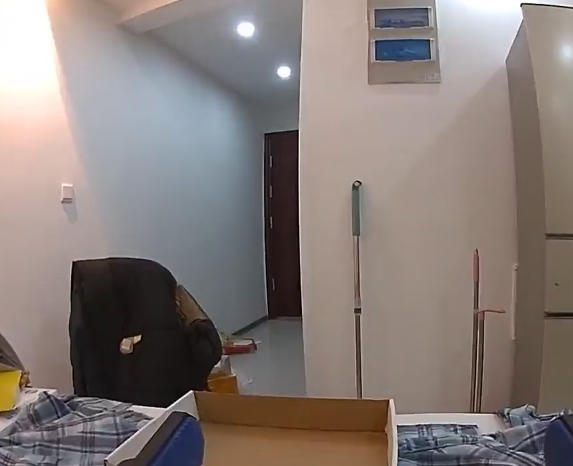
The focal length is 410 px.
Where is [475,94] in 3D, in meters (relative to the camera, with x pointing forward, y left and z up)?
(1.552, -0.779, 0.633)

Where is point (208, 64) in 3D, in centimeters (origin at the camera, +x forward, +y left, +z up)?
(330.3, 73.2, 147.4)

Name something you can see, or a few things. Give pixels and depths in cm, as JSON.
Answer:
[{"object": "empty cardboard box", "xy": [301, 453], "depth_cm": 36.1}]

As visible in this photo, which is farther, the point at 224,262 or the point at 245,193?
the point at 245,193

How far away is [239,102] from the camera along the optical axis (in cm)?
412.4

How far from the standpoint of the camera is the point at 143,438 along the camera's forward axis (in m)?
0.334

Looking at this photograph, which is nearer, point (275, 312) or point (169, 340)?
point (169, 340)

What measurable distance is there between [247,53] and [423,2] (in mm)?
1808

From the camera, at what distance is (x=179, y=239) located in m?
3.080

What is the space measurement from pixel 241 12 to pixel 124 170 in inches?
49.49

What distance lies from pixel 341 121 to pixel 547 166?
935 mm

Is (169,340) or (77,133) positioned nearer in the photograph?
(169,340)

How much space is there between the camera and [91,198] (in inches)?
85.44

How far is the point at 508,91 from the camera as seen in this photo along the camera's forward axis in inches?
59.04

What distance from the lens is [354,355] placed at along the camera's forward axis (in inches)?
66.42

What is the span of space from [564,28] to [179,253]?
2810 mm

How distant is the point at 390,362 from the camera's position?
5.371 ft

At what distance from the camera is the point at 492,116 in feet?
5.004
